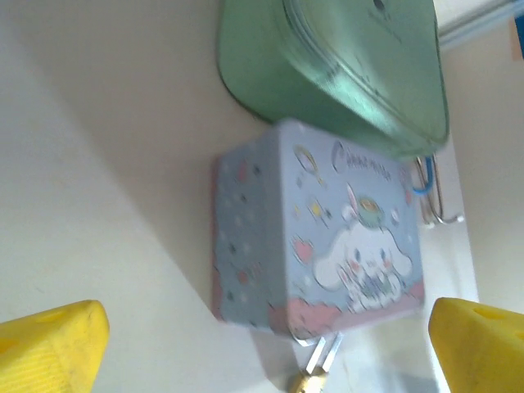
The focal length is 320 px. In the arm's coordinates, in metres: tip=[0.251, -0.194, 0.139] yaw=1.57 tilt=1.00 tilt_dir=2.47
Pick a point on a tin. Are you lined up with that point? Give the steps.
Tin: pixel (327, 246)
Going straight down, the gripper lands at: (116, 302)
Gap right in the picture ≈ 0.098 m
Gap up in the picture ≈ 0.032 m
Picture right, in the arm's axes = (cos(yaw), sin(yaw)) = (cos(1.57), sin(1.57)) = (0.001, 1.000)
Picture up, in the arm's axes = (-sin(yaw), cos(yaw)) = (-1.000, 0.001)
Move = gap right × picture right + gap up × picture up = 0.098 × (0.001, 1.000) + 0.032 × (-1.000, 0.001) = (-0.032, 0.098) m
Target = tip + move = (0.251, -0.194) + (-0.032, 0.098) = (0.219, -0.096) m
Length of the move = √((-0.032)² + 0.098²) = 0.103 m
Lined up (within 0.02 m)? 0.103 ≥ 0.02, so no
